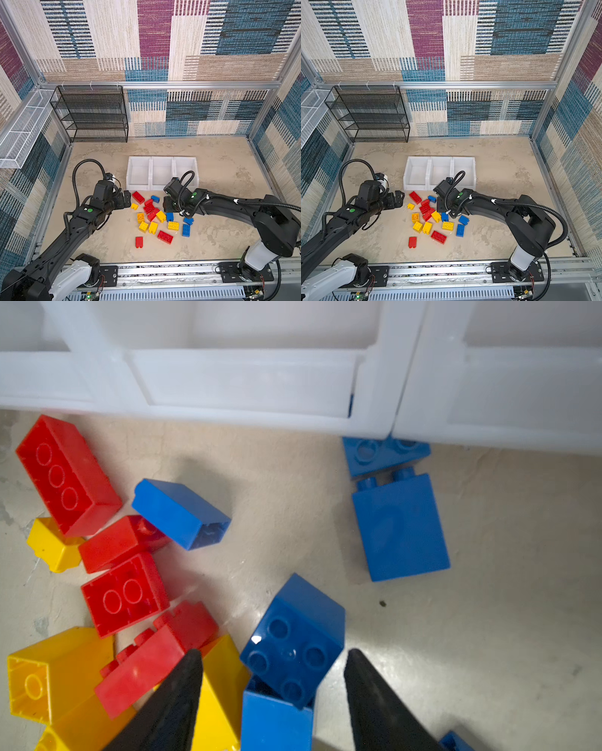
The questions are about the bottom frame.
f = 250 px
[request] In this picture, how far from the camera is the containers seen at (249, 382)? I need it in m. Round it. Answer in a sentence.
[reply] The containers seen at (249, 382) has a depth from the camera of 0.10 m.
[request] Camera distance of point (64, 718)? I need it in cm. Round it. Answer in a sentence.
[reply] Relative to the camera, point (64, 718) sits at a depth of 15 cm.
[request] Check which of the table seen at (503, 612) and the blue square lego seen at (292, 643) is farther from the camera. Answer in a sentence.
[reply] Checking the table seen at (503, 612) against the blue square lego seen at (292, 643), the farther from the camera turns out to be the table.
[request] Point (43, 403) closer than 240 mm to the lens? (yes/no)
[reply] yes
